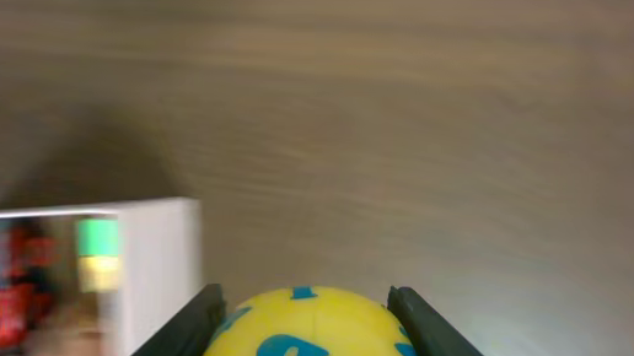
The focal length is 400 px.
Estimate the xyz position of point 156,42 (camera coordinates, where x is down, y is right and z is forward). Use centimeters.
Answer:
(-11.0, -13.0, 31.6)

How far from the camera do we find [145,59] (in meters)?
0.317

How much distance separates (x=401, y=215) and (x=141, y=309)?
0.181 meters

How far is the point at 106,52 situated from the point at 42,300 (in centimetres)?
20.2

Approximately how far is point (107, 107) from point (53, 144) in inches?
2.22

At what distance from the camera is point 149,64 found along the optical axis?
31.6cm

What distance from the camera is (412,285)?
29.6 cm

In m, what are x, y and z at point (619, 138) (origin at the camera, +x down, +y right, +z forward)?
(-0.028, 0.214, 0.281)

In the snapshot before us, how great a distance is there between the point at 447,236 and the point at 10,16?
0.403 metres

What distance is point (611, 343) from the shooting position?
28.2 centimetres

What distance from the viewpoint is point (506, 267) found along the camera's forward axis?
0.948ft

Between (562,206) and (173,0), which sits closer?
(562,206)

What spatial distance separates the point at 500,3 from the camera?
0.290 m

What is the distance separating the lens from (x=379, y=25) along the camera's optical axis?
29.8cm

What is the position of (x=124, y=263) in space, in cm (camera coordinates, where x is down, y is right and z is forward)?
(4.5, -10.1, 21.0)

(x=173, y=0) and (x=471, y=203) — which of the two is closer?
(x=471, y=203)

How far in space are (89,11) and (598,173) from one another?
415 mm

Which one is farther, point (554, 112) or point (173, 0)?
point (173, 0)

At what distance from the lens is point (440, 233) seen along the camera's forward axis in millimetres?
293

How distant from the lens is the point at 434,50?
0.294 metres
